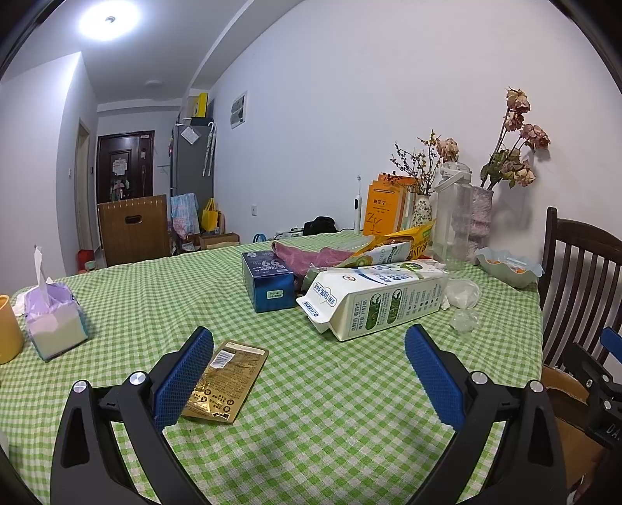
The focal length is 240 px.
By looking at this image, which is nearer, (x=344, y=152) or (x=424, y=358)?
(x=424, y=358)

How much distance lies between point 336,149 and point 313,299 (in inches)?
42.85

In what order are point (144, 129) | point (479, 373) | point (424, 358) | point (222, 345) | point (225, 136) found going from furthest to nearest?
point (144, 129) > point (225, 136) > point (222, 345) > point (424, 358) > point (479, 373)

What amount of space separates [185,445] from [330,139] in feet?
4.45

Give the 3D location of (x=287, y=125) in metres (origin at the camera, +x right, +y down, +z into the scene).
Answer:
(-0.142, -0.931, 1.454)

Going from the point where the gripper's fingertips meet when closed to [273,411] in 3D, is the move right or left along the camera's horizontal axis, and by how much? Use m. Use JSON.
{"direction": "left", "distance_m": 0.031}

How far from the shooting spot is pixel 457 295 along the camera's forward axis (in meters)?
0.37

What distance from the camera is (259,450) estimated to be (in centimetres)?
14.1

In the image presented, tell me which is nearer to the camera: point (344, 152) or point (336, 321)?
point (336, 321)

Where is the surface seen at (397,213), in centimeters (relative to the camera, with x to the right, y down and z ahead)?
(33.1, -17.7, 83.3)

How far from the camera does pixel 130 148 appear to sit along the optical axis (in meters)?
3.14

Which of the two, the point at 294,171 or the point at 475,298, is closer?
the point at 475,298

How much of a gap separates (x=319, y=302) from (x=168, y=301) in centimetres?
26.7

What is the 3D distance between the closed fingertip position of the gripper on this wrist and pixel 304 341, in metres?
0.17

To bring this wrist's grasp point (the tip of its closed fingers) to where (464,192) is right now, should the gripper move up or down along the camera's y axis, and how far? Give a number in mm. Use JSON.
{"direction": "up", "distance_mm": 218}

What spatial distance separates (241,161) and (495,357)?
2327 mm

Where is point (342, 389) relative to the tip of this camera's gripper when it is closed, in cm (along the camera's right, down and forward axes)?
(3.4, 9.3, 8.1)

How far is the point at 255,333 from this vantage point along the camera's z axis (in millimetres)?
300

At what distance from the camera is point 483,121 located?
0.57m

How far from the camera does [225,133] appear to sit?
7.649 ft

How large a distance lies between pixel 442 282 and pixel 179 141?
3118mm

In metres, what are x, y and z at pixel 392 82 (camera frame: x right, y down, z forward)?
(0.382, -0.807, 0.808)

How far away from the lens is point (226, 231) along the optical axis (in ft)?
8.62

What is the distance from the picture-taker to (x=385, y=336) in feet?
0.98

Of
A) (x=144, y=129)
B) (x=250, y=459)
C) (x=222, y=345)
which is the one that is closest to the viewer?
(x=250, y=459)

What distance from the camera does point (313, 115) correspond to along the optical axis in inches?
49.13

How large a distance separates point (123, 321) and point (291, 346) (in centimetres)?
26.7
